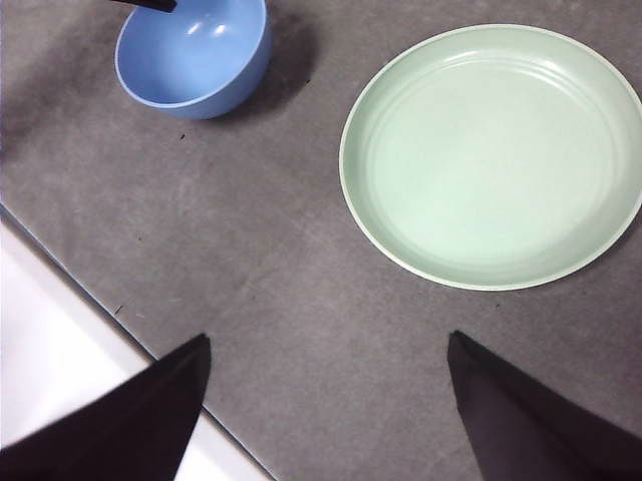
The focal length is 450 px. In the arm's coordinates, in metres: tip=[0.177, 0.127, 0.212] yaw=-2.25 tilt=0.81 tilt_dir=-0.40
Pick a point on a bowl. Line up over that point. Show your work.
Bowl: pixel (191, 56)
Spot straight below the gripper: (410, 394)
Gap right in the image ≈ -0.181 m
Gap up in the image ≈ 0.299 m
Image right, in the arm's axes = (cos(yaw), sin(yaw)) = (cos(-2.25), sin(-2.25)) = (-0.628, -0.778)
Image up, in the arm's axes = (-sin(yaw), cos(yaw)) = (0.778, -0.628)
Move = gap right × image right + gap up × image up = -0.181 × (-0.628, -0.778) + 0.299 × (0.778, -0.628) = (0.346, -0.047) m
New position = tip + move = (0.177, 0.127) + (0.346, -0.047) = (0.523, 0.080) m
Distance to move = √(0.346² + (-0.047)²) = 0.349 m
Already lined up (within 0.02 m)? 0.349 ≥ 0.02, so no
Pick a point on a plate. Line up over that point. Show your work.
Plate: pixel (492, 149)
Spot straight below the gripper: (410, 394)
Gap right in the image ≈ 0.071 m
Gap up in the image ≈ 0.169 m
Image right, in the arm's axes = (cos(yaw), sin(yaw)) = (cos(-2.25), sin(-2.25)) = (-0.628, -0.778)
Image up, in the arm's axes = (-sin(yaw), cos(yaw)) = (0.778, -0.628)
Move = gap right × image right + gap up × image up = 0.071 × (-0.628, -0.778) + 0.169 × (0.778, -0.628) = (0.087, -0.161) m
New position = tip + move = (0.177, 0.127) + (0.087, -0.161) = (0.264, -0.034) m
Distance to move = √(0.087² + (-0.161)²) = 0.183 m
Already lined up (within 0.02 m)? 0.183 ≥ 0.02, so no
